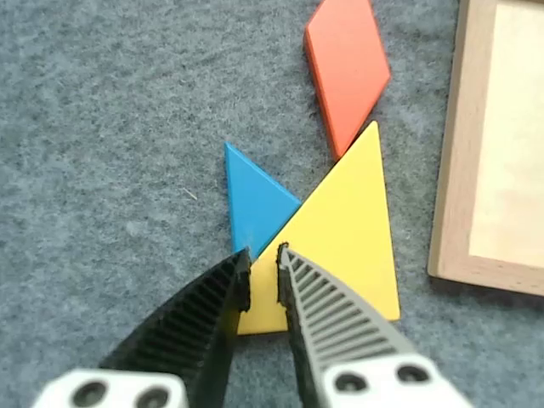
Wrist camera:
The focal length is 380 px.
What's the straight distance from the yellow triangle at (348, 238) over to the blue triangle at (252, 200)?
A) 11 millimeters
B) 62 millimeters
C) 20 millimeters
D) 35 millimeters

D

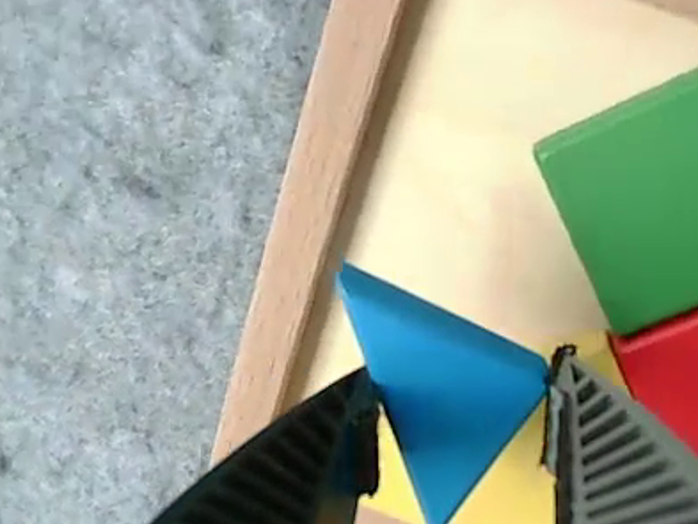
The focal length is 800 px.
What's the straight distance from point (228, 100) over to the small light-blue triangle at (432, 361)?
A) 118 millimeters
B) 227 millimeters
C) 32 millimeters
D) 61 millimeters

D

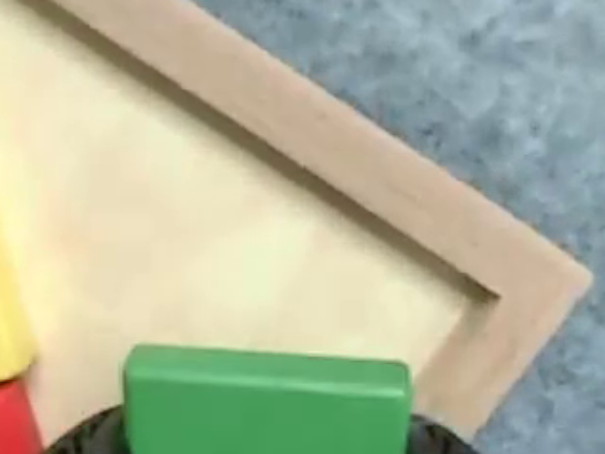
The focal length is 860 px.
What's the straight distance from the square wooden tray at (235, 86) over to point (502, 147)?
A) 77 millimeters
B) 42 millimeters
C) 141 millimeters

B

